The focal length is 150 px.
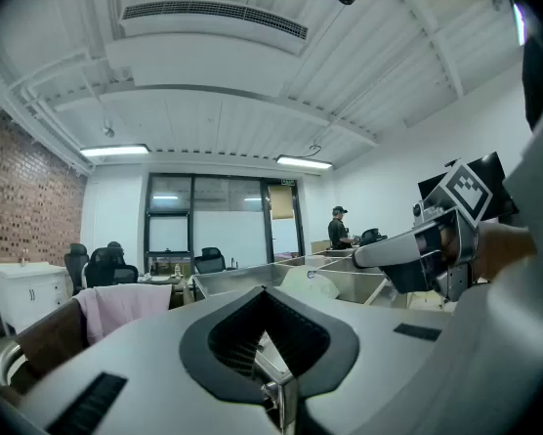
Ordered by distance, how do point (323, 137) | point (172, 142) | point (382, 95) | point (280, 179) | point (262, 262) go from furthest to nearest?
point (280, 179), point (262, 262), point (323, 137), point (172, 142), point (382, 95)

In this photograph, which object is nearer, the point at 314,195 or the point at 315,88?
the point at 315,88

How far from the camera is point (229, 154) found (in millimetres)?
2929

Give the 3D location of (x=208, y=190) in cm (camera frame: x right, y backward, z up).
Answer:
(-137.7, -303.9, 59.8)

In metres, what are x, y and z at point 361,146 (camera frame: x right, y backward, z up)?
(2.065, -2.869, 1.613)

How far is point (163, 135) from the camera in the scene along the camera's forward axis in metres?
1.945

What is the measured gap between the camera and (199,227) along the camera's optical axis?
111.51 inches

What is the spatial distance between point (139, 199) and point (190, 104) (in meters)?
1.907

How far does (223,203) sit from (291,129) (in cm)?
204.0

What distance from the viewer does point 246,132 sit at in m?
2.315

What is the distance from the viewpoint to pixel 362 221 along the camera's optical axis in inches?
122.03

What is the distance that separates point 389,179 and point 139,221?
15.921 ft

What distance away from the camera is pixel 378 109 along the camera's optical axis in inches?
72.32

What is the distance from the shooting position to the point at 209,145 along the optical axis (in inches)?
98.14

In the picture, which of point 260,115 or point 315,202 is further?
point 315,202

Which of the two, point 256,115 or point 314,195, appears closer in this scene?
point 256,115

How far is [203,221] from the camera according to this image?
2889 millimetres

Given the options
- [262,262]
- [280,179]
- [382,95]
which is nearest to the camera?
[382,95]

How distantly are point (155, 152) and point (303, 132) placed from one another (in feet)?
9.371

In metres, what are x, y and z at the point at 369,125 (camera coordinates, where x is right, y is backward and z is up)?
(1.895, -2.258, 1.751)

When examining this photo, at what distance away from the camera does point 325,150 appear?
3.038 m

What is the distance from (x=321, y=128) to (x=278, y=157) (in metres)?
0.955

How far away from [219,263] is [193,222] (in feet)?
4.048
